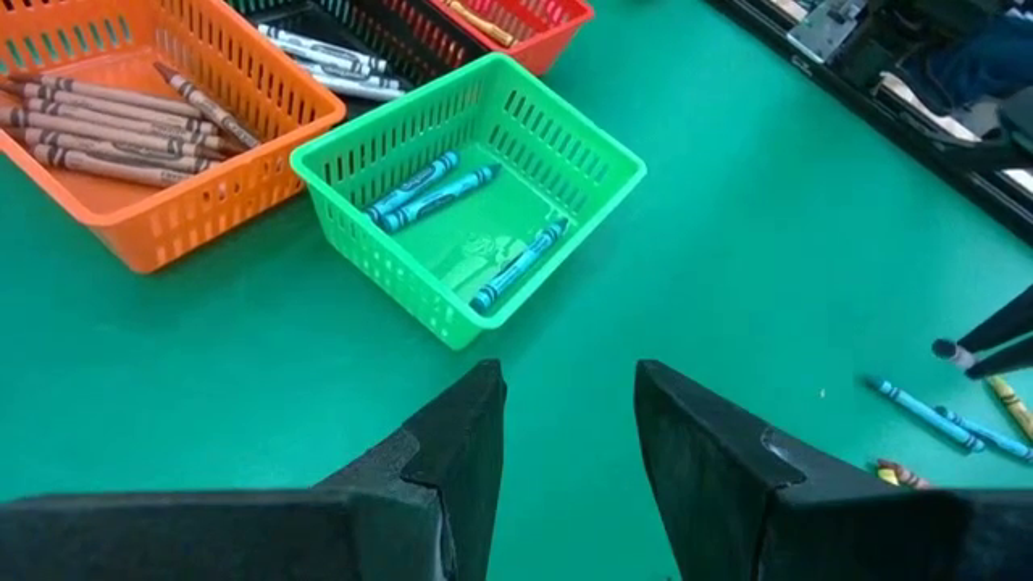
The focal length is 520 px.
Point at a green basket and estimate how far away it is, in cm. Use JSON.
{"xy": [468, 204], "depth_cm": 30.7}
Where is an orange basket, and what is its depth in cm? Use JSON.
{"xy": [146, 146], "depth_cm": 24.4}
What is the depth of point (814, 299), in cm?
37.6
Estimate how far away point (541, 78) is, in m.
0.41
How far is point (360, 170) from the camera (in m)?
0.25
